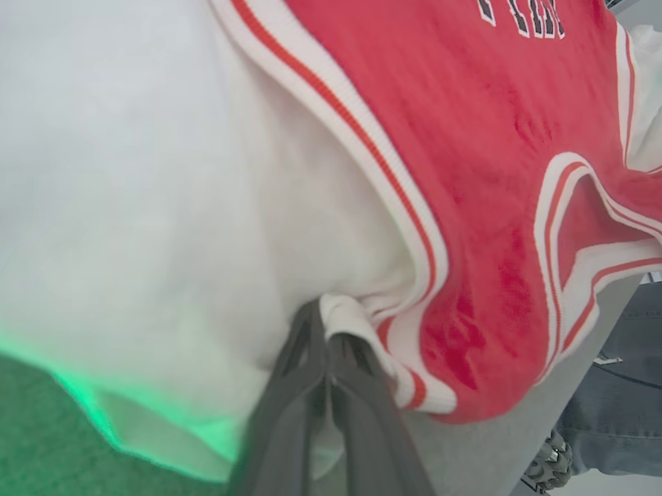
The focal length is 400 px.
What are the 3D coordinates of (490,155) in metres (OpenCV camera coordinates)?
(0.054, -0.032, 0.136)

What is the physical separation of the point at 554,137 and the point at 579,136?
30mm

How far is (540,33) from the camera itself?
0.190 metres

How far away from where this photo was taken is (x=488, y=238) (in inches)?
5.30

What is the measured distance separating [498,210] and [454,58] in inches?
2.10

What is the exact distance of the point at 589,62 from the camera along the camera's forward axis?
224 mm

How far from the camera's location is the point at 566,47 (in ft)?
0.681

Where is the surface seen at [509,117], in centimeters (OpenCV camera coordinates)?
(6.8, -5.0, 15.3)

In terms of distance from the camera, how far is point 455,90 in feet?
0.424

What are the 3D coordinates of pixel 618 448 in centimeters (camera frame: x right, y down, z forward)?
(37.6, 26.3, 51.3)

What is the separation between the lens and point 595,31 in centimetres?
24.4

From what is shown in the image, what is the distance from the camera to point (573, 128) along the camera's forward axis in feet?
0.624

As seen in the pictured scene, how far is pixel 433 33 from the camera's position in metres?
0.127

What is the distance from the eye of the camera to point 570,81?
0.658 ft

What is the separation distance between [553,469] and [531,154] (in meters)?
0.506
